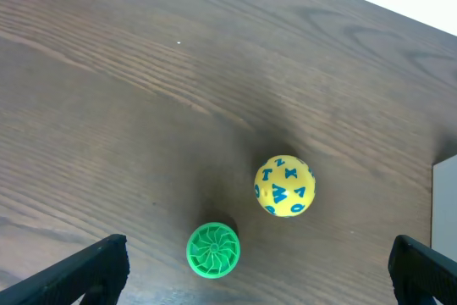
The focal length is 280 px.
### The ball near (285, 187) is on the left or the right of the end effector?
right

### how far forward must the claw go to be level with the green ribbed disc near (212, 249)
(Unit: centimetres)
~12.4 centimetres

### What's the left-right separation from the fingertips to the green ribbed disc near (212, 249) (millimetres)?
40 millimetres to the left

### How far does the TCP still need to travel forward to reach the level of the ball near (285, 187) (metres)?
~0.152 metres

